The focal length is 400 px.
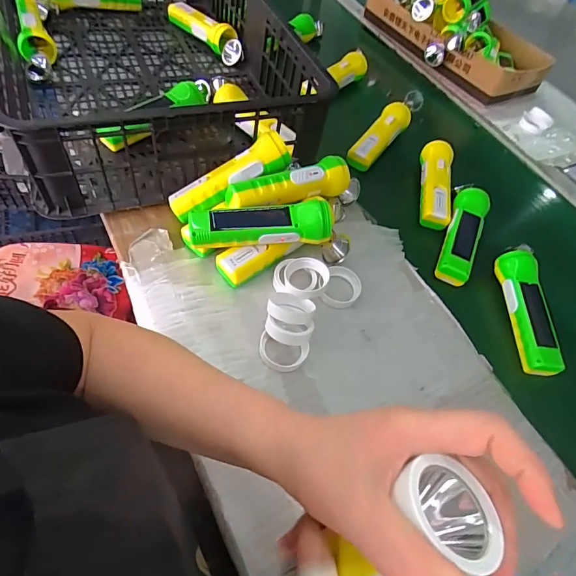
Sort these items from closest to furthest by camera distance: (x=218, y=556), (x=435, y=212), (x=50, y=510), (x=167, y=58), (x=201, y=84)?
(x=50, y=510), (x=218, y=556), (x=435, y=212), (x=201, y=84), (x=167, y=58)

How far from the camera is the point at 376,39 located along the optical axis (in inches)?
32.87

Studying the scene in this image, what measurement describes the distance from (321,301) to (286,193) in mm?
138

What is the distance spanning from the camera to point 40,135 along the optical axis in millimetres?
395

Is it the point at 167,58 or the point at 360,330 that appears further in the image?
the point at 167,58

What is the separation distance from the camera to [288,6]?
0.955 metres

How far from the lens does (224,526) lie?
0.346 meters

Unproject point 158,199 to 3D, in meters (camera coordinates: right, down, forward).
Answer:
(-0.172, -0.117, 0.525)

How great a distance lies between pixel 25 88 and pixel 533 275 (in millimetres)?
745

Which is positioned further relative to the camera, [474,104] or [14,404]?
[474,104]

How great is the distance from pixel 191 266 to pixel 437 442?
35.8 centimetres

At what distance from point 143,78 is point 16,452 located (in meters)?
0.645

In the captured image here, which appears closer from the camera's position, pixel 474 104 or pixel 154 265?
pixel 154 265

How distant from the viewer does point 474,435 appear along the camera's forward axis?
18.8 centimetres

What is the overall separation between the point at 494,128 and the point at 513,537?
698mm

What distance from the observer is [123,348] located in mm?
301

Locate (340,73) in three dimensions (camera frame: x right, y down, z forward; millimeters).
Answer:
(93, -381, 707)

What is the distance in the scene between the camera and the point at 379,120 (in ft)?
2.100

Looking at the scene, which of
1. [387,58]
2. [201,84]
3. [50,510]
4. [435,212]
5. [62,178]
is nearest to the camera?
[50,510]

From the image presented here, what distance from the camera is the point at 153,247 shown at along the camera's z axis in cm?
49.1

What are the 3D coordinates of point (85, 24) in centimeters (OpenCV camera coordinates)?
(-34.5, -44.9, 67.7)

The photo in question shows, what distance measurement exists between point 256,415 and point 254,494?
0.500 feet

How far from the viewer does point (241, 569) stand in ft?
1.078
